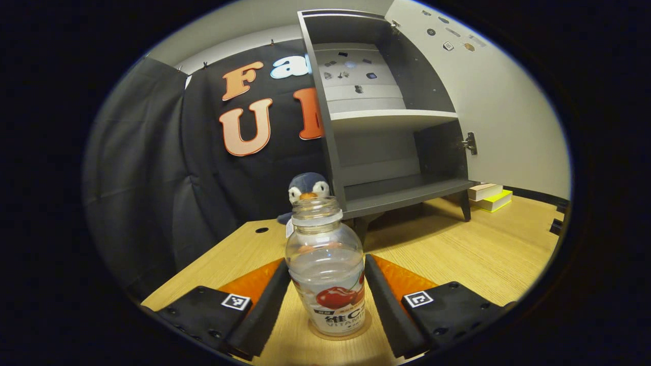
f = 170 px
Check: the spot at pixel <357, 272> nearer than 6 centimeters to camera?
No.
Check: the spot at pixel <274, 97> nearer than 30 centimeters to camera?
No.
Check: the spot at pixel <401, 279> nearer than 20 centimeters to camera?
Yes.
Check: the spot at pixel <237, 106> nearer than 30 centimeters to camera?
No.
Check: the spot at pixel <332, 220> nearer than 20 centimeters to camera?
Yes.
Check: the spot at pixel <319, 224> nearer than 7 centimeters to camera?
No.
